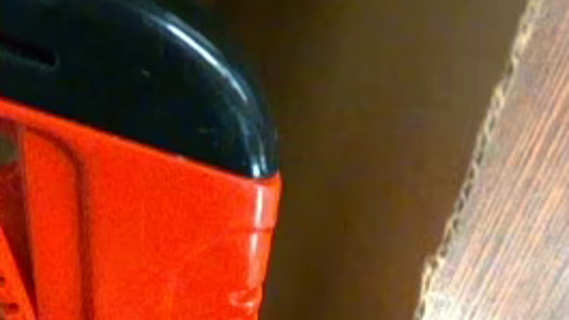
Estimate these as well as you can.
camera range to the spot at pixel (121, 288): 2.8 in
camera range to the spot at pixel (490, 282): 8.8 in
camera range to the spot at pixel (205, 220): 2.7 in
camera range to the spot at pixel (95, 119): 2.5 in
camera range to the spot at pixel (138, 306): 2.9 in
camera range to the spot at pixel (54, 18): 2.4 in
